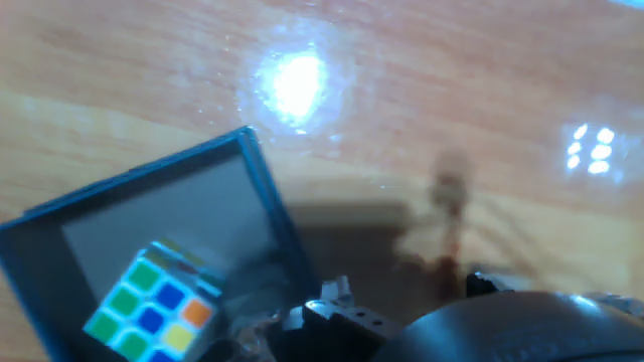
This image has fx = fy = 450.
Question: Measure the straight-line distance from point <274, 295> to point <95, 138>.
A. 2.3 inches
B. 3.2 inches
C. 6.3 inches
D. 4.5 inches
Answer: C.

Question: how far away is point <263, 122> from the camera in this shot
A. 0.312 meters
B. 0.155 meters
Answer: A.

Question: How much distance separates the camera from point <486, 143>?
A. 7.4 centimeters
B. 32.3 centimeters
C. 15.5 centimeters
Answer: B.

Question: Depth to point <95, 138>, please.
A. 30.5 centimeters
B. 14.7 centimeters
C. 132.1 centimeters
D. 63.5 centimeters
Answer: A.

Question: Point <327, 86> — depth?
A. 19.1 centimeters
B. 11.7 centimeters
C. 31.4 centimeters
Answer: C.

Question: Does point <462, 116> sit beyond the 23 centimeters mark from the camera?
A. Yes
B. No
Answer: A.

